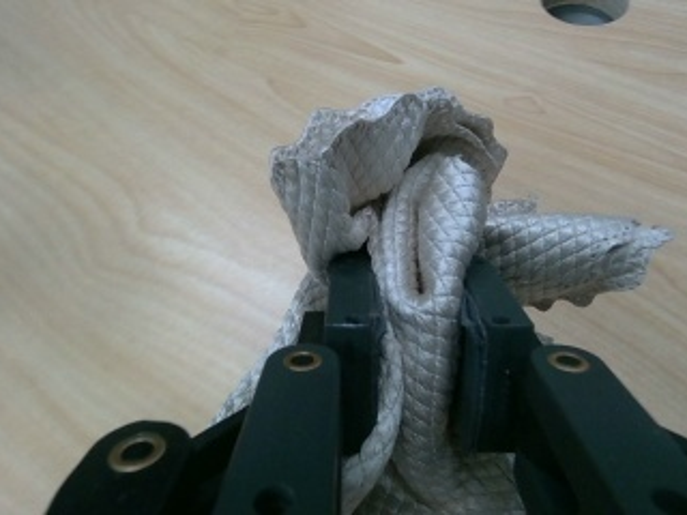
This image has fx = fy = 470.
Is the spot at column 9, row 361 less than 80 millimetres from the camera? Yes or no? no
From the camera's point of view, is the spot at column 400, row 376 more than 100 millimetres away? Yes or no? no
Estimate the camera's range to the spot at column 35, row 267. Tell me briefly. The spot at column 35, row 267 sits 218 millimetres from the camera.
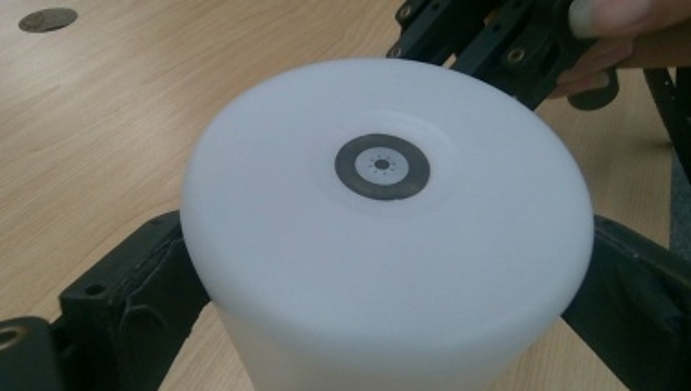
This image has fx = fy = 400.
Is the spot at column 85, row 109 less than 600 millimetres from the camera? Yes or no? yes
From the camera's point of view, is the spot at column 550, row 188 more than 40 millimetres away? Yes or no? yes
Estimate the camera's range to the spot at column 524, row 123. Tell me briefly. The spot at column 524, row 123 sits 77 millimetres from the camera.
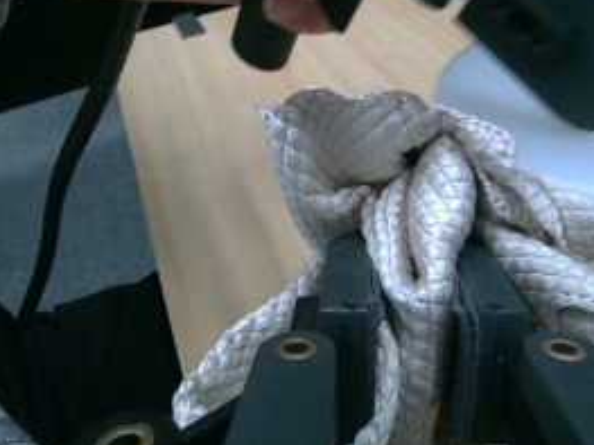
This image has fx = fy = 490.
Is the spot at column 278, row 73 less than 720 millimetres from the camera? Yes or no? yes
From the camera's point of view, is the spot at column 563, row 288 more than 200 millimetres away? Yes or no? no
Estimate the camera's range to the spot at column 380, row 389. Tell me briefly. The spot at column 380, row 389 sits 78 millimetres from the camera.
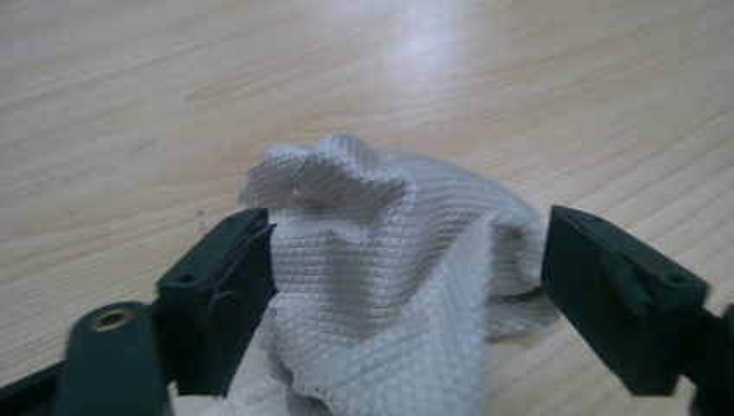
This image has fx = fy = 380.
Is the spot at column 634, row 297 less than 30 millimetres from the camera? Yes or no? no
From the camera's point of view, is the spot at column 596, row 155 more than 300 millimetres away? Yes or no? no
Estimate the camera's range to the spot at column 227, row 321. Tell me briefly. The spot at column 227, row 321 sits 68 millimetres from the camera.
